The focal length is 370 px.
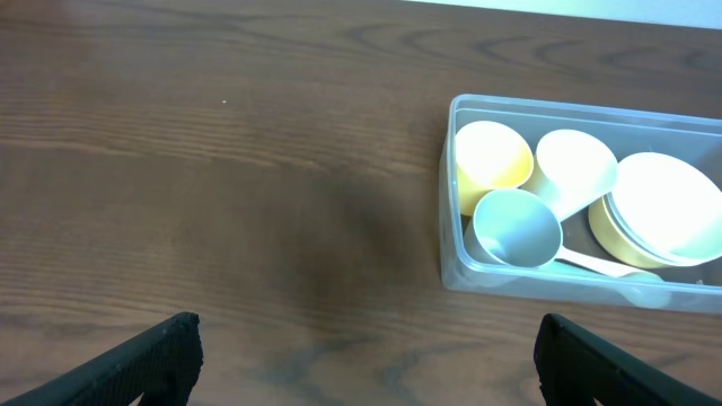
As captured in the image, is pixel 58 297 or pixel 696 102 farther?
pixel 696 102

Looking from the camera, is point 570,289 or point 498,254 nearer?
point 570,289

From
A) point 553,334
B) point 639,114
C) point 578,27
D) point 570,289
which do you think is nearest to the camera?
point 553,334

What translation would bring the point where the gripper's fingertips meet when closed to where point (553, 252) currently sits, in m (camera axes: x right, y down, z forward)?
(0.157, 0.006, 0.205)

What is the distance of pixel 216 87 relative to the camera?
484 millimetres

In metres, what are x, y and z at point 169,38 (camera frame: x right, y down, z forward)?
(-0.280, -0.239, 0.526)

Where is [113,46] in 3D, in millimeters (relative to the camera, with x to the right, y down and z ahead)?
(-353, -222, 512)

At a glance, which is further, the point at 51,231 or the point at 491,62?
the point at 491,62

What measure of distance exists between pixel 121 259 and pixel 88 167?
0.131m

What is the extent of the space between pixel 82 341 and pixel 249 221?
0.592 feet

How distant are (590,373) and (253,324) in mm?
319

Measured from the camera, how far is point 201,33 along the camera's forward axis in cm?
53.5

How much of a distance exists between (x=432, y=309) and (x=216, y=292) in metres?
0.211

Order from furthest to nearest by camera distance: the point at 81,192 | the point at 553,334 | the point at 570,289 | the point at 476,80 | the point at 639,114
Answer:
the point at 476,80, the point at 81,192, the point at 639,114, the point at 570,289, the point at 553,334

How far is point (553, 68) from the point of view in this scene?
0.537m

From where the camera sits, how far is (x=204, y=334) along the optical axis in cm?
33.5

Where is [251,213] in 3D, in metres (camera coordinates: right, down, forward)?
(-0.122, 0.010, 0.397)

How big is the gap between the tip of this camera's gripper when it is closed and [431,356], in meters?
0.272

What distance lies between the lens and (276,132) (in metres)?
0.452

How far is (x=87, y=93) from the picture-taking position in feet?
1.533

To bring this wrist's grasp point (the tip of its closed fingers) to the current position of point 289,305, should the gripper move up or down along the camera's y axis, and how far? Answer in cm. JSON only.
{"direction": "down", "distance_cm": 6.3}

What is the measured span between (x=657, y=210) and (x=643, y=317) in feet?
0.360

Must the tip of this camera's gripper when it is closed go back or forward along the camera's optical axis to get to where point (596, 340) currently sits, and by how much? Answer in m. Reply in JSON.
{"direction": "back", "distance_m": 0.019}

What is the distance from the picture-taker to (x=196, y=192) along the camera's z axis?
40.6cm

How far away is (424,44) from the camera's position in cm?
54.7

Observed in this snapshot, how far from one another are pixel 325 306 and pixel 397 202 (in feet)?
0.456

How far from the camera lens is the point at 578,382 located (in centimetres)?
7.4
